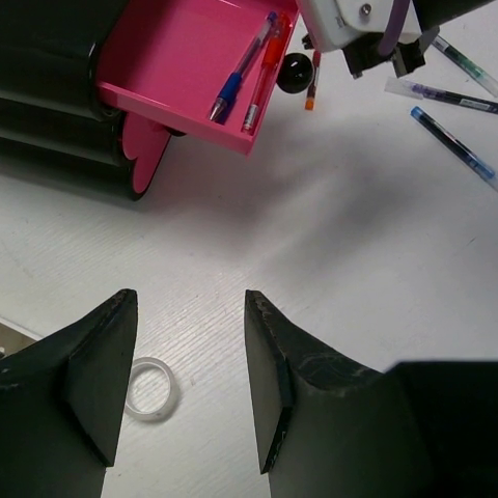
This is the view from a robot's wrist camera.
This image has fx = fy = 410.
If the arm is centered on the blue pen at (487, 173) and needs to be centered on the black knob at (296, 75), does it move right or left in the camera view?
left
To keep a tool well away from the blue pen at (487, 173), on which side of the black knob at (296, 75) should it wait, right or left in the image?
left
